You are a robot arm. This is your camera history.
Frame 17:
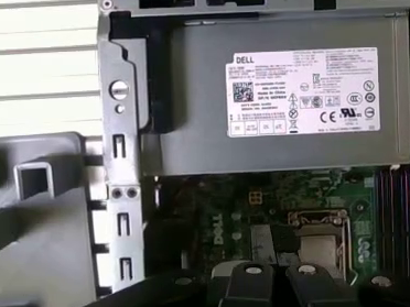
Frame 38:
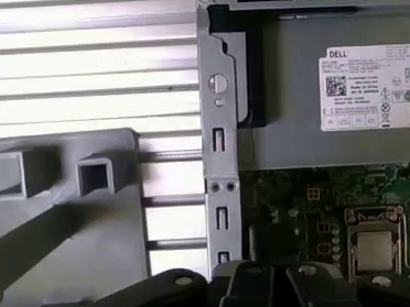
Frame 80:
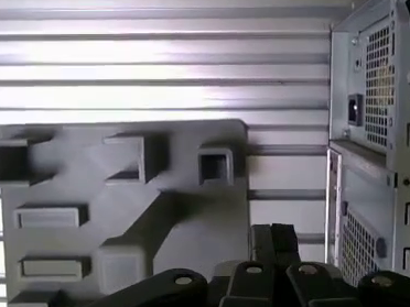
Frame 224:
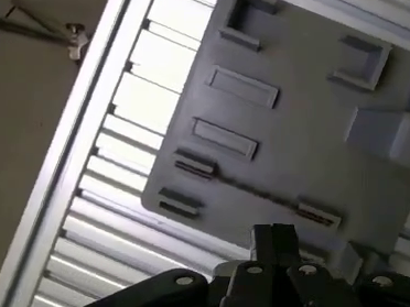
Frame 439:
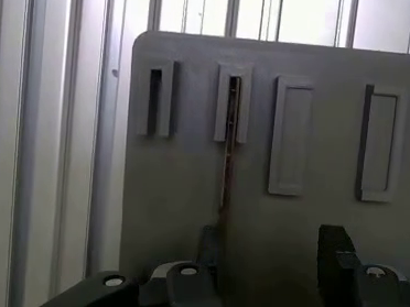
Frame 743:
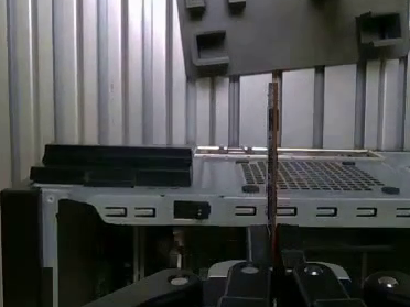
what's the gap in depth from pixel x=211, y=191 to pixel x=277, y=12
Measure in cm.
13.0 cm.
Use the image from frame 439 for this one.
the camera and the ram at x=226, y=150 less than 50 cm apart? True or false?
True.
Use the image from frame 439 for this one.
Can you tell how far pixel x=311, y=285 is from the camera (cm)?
23.1 cm.
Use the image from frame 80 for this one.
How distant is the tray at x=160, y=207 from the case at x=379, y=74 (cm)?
19.1 cm.
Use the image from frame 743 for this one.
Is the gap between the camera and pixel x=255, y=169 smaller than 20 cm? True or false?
False.
